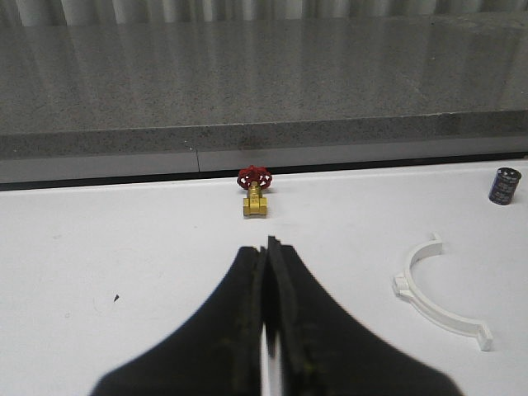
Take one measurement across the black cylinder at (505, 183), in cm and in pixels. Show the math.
Actual span ≈ 5.2 cm
Opposite edges: (498, 204), (510, 169)
Span in pixels = sqrt((510 - 498)^2 + (204 - 169)^2) = 37 px
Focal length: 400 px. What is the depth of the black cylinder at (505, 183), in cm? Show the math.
Distance = focal length * actual span / span in pixels = 400 * 5.2 / 37 = 56.2 cm
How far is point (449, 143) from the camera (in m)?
0.64
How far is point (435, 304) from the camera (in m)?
0.44
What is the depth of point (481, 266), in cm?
48.2
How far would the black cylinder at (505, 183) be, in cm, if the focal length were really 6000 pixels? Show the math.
Distance = focal length * actual span / span in pixels = 6000 * 5.2 / 37 = 843.2 cm
